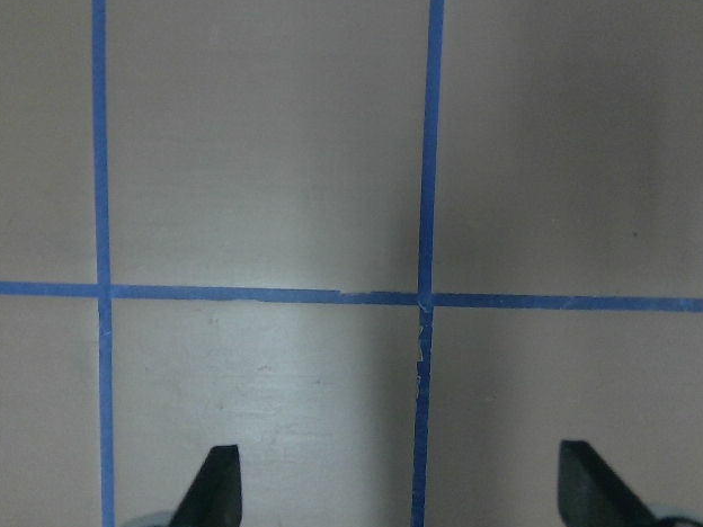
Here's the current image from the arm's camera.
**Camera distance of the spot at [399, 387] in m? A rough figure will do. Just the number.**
0.40

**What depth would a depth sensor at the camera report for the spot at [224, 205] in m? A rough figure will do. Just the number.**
0.39

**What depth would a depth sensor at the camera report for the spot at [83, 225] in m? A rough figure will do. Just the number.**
0.39

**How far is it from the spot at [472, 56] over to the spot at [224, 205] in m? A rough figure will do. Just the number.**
0.21

